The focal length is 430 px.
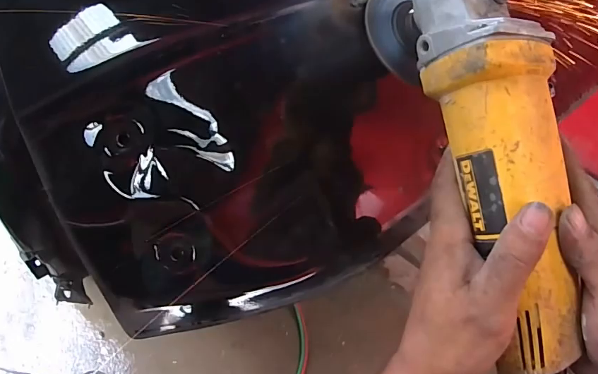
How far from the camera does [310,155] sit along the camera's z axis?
28.3 cm

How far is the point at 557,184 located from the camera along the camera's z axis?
0.205m

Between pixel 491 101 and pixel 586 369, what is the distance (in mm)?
189

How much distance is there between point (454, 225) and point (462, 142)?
4.7 cm

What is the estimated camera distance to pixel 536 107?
205 millimetres

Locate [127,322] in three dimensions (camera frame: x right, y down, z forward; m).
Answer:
(-0.112, 0.082, 0.249)

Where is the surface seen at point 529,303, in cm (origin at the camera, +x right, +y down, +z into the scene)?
(12.3, 6.4, 20.4)

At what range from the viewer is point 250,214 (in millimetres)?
269

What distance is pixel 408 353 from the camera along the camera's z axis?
9.13 inches

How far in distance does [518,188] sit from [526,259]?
39 mm

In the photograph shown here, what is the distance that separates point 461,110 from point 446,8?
0.063 metres

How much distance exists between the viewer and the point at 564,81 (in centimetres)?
43.9

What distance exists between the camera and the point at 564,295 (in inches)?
7.95

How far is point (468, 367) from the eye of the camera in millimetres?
206

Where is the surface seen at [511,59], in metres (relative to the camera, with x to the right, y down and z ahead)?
(0.107, -0.068, 0.197)

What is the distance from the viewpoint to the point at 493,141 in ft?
0.683
